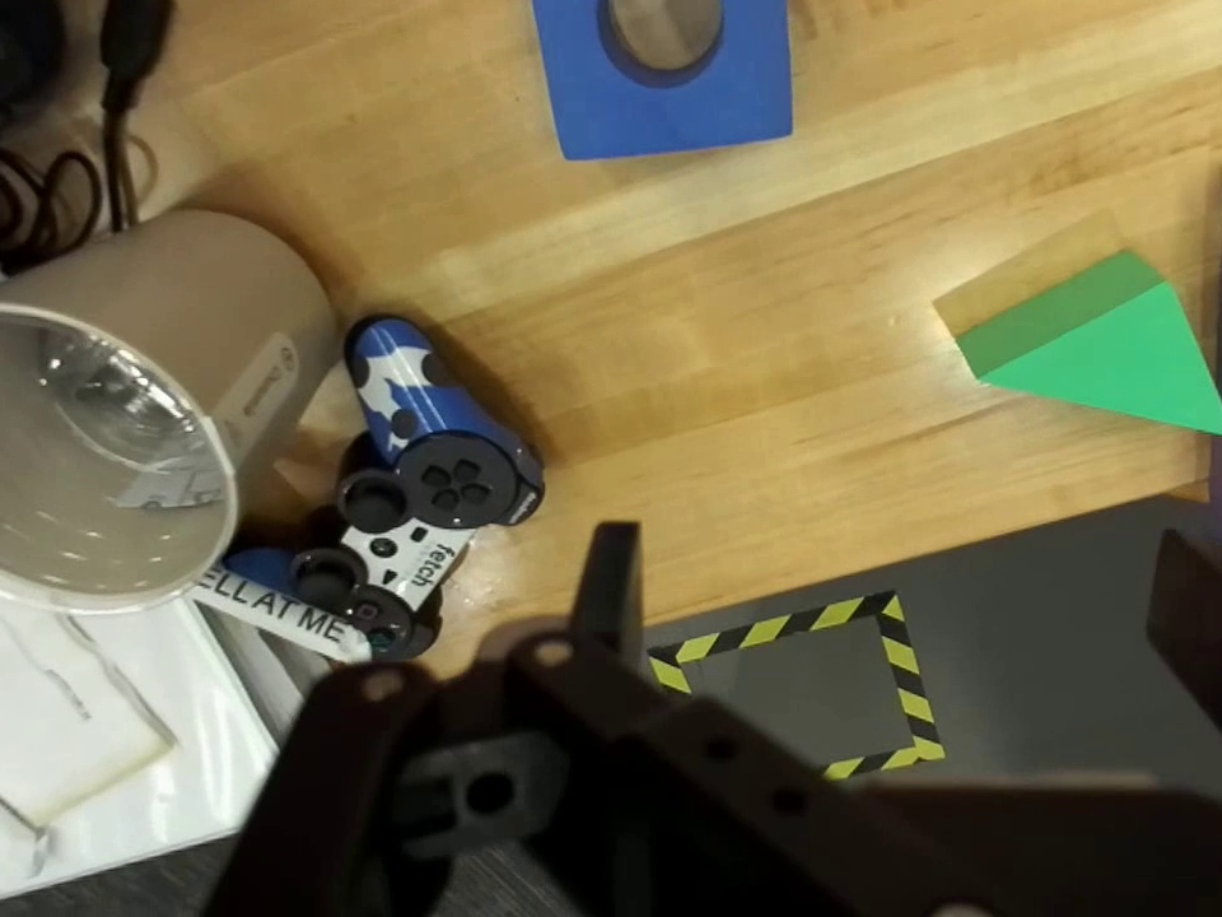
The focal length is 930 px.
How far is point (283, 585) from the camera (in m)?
0.375
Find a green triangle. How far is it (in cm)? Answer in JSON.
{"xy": [1092, 345], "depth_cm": 33.3}
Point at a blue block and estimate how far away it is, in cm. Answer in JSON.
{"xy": [634, 110], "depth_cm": 29.6}
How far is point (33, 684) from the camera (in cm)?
38.2
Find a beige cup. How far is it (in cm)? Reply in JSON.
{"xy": [113, 386], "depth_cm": 32.0}
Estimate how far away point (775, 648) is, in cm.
176.8
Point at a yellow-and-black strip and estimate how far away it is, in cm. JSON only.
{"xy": [877, 606], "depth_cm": 172.0}
